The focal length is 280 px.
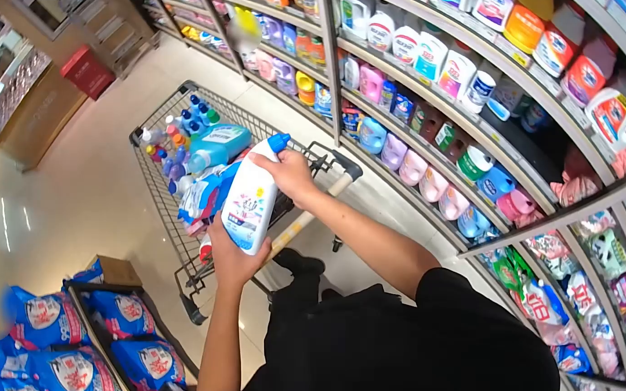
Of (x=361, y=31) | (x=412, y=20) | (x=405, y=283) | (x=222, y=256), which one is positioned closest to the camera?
(x=405, y=283)

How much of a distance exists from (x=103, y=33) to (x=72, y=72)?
0.53 metres

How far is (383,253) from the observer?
0.41 meters

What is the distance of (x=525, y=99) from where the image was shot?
675mm

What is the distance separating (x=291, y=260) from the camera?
142.8 centimetres

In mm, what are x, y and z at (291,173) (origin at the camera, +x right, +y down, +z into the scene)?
(-37, -37, 475)

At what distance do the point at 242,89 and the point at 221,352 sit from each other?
2026mm

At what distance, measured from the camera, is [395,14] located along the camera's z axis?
2.417 feet

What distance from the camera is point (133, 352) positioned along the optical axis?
1.02 metres

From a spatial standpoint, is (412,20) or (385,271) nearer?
(385,271)

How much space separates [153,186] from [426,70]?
1.00 meters

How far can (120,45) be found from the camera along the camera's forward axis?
6.517 ft

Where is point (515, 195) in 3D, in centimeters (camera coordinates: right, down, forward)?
(79.0, -1.0, 87.3)

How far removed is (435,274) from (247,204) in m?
0.35

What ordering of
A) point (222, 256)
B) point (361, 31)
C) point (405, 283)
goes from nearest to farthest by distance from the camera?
point (405, 283) < point (222, 256) < point (361, 31)

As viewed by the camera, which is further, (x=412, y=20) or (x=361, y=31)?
(x=361, y=31)

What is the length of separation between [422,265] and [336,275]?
1.13 metres

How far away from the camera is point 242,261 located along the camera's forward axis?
51.5 centimetres

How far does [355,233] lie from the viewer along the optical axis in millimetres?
437

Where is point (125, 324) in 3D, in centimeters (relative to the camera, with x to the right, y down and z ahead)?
(-96.3, 67.8, 110.6)

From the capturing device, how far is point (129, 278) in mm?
1413

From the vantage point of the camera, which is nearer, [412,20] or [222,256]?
[222,256]

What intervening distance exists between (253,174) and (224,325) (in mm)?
289
